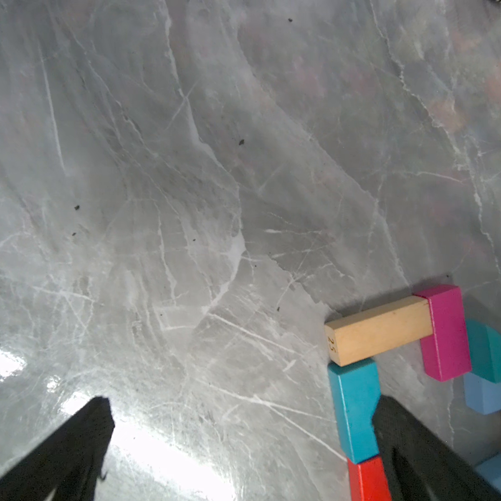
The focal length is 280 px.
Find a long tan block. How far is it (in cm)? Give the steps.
Position in the image: (384, 327)
Endpoints: (328, 346), (430, 314)
Size in pixels = √((430 - 328)² + (346 - 314)²) = 107 px
Real size ≈ 7.8 cm
Distance = focal length × real size / size in pixels = 280 × 7.8 / 107 = 20.4 cm
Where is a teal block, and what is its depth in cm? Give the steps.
Position in the image: (354, 380)
Endpoints: (351, 364), (365, 460)
Size in pixels = √((365 - 351)² + (460 - 364)²) = 97 px
Real size ≈ 6.2 cm
Distance = focal length × real size / size in pixels = 280 × 6.2 / 97 = 17.9 cm
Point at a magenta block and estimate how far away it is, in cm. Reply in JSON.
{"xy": [446, 347], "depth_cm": 20.2}
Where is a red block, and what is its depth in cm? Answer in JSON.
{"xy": [368, 477], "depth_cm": 19.0}
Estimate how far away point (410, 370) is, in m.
0.214
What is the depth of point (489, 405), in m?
0.212
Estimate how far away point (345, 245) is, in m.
0.198
